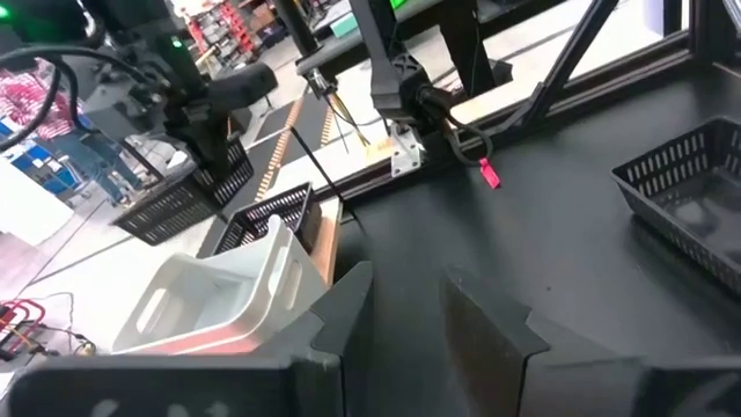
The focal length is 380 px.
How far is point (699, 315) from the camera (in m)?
0.288
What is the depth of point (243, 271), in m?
0.460
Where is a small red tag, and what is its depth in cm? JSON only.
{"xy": [488, 172], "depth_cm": 51.3}
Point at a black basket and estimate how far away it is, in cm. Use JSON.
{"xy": [680, 183], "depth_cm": 36.8}
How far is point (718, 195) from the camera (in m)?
0.344
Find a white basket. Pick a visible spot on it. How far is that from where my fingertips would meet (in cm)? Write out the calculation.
Where the fingertips would meet: pixel (408, 277), depth ≈ 11.0 cm
White basket: pixel (220, 301), depth ≈ 47.9 cm
Forward = object depth - fingertip depth = 47.9 - 11.0 = 36.9 cm
Right of the fingertips ≈ -20.7 cm
Down from the fingertips ≈ 9.6 cm
Distance = sqrt(forward^2 + right^2 + down^2) = sqrt(36.9^2 + (-20.7)^2 + 9.6^2) = 43.4 cm
